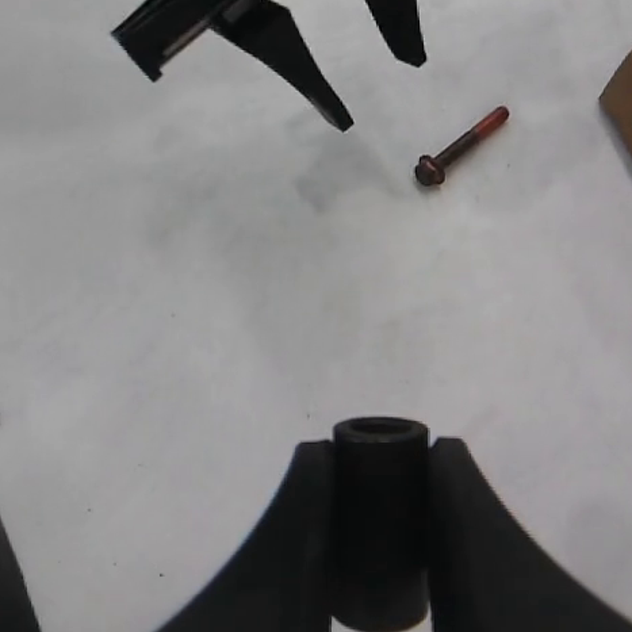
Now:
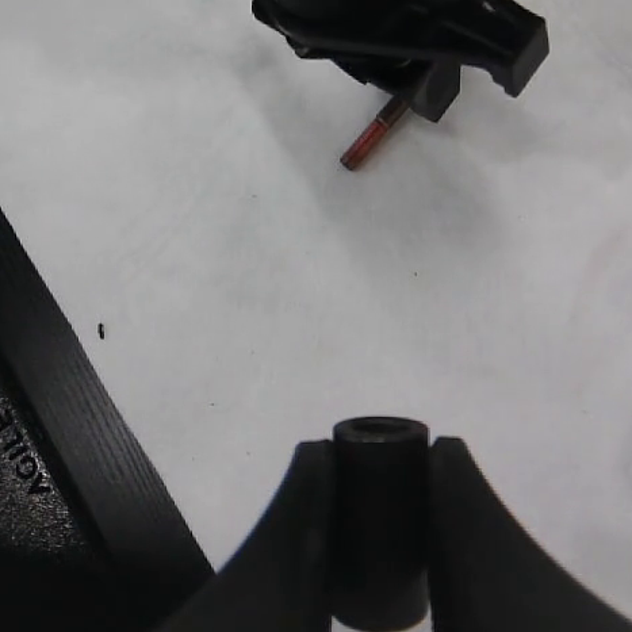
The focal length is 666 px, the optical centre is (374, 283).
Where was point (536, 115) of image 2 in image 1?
[437, 292]
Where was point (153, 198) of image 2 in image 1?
[75, 297]
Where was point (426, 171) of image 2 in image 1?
[335, 322]
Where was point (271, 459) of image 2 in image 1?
[136, 573]
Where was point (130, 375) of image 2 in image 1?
[13, 467]
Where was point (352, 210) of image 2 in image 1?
[261, 344]
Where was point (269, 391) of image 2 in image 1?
[149, 505]
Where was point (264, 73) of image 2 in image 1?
[205, 204]
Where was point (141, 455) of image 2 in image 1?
[7, 549]
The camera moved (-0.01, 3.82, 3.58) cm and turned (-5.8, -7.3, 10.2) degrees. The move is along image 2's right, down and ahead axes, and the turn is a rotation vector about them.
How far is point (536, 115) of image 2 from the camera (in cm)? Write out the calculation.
Same point in image 1: (437, 292)
Lens distortion: small
Without the rotation = (437, 292) rotated by (5.8, 7.3, -10.2) degrees = (519, 205)
Shift in y = 205 - 115 = 90 px
Pixels from centre = 205 - 283 = -78 px
Depth = (focal length * move down - pixels from centre * move ahead) / shift = (666 * 3.82 - (-78) * 3.58) / 90 = (2544.12 - (-279.24)) / 90 = 2823.36 / 90 = 31.4 cm
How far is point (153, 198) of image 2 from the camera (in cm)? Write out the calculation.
Same point in image 1: (75, 297)
Lens distortion: small
Without the rotation = (75, 297) rotated by (5.8, 7.3, -10.2) degrees = (173, 274)
Shift in y = 274 - 198 = 76 px
Pixels from centre = 274 - 283 = -9 px
Depth = (focal length * move down - pixels from centre * move ahead) / shift = (666 * 3.82 - (-9) * 3.58) / 76 = (2544.12 - (-32.22)) / 76 = 2576.34 / 76 = 33.9 cm
